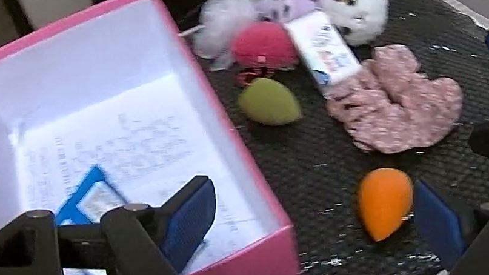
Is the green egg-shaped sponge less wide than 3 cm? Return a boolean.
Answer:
False
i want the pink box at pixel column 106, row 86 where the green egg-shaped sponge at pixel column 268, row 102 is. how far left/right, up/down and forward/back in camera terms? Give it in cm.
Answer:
Right 17.2 cm, down 1.3 cm and back 3.9 cm.
